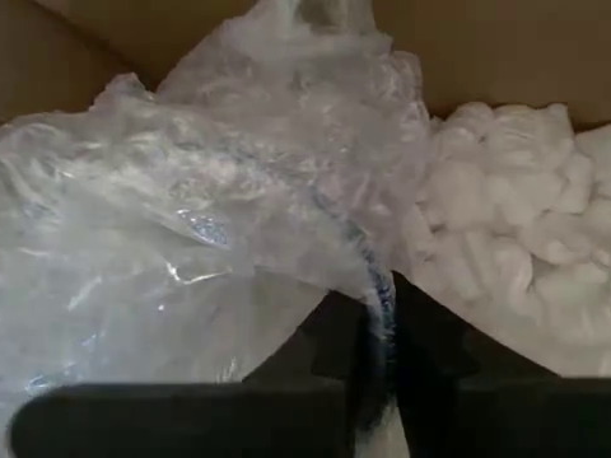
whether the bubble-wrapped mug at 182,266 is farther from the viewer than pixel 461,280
Nope.
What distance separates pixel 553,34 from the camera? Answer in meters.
Roughly 0.146 m.
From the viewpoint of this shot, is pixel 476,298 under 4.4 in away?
Nope.
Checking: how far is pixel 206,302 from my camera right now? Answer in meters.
Roughly 0.101 m.
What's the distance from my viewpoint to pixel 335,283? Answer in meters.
Roughly 0.088 m.
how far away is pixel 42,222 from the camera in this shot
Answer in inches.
Roughly 4.0 in.
